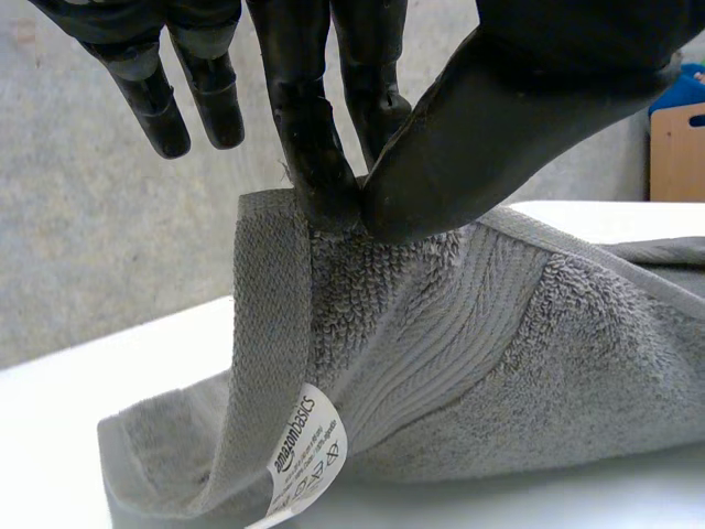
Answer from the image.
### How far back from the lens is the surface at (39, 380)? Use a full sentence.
The range from the camera to the surface at (39, 380) is 50.8 cm.

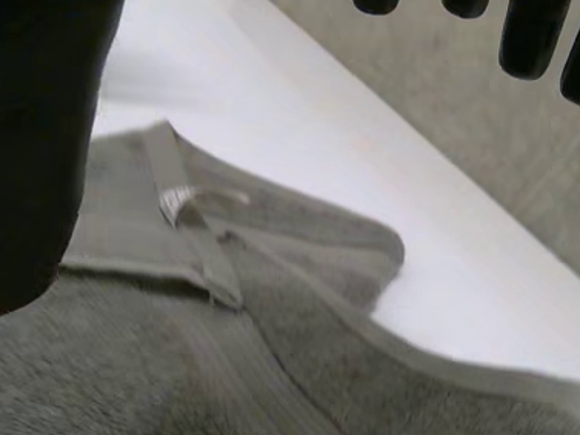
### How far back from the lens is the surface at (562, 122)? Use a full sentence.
The range from the camera to the surface at (562, 122) is 61.9 cm.

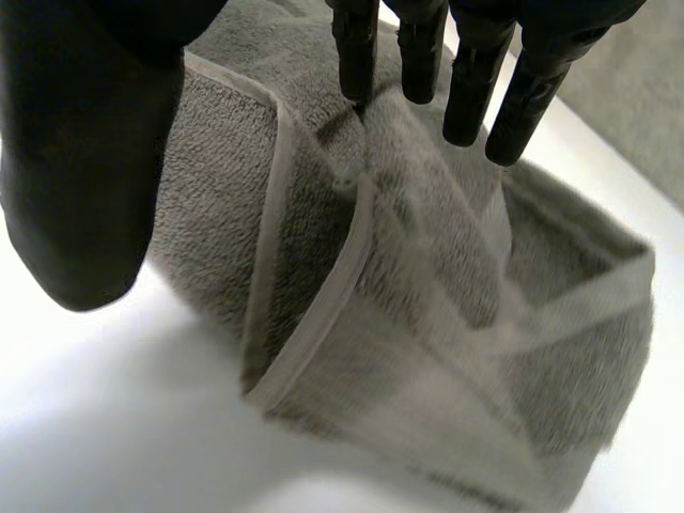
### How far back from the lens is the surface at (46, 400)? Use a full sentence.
The range from the camera to the surface at (46, 400) is 15.8 cm.

